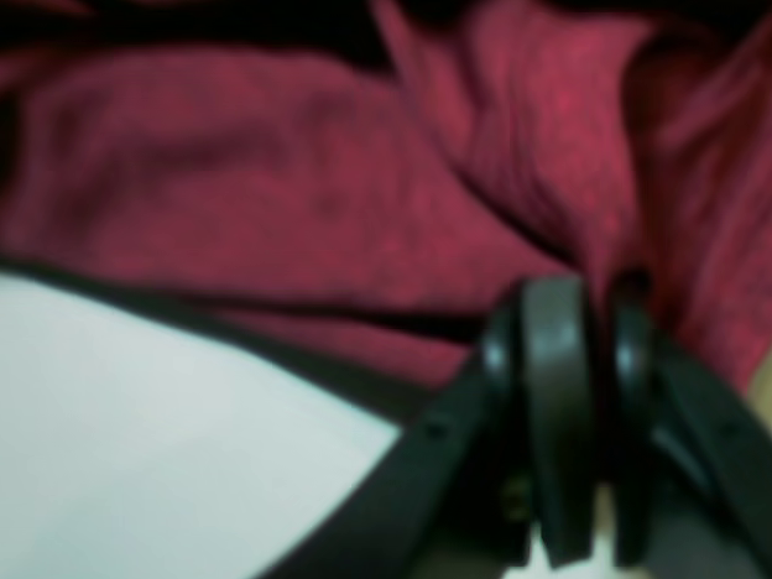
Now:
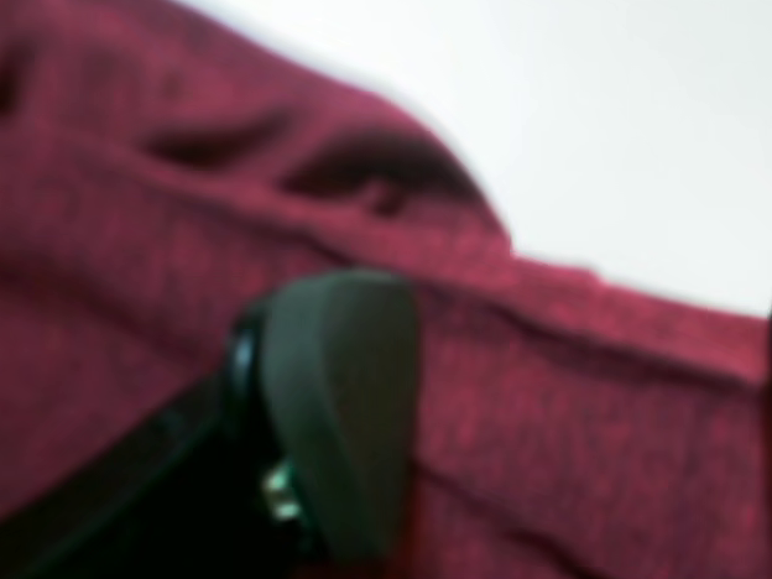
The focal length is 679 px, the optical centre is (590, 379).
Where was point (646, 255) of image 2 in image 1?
out of view
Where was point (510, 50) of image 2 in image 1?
out of view
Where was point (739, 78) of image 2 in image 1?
out of view
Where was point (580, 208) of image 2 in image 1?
out of view
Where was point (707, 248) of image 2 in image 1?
out of view
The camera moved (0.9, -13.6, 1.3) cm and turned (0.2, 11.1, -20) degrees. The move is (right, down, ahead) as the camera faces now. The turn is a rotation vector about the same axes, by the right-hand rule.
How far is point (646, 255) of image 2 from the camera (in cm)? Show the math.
Same point in image 1: out of view, so can't triangulate
Depth: about 15.9 cm
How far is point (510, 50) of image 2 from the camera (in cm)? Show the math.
Same point in image 1: out of view, so can't triangulate
Depth: about 15.1 cm
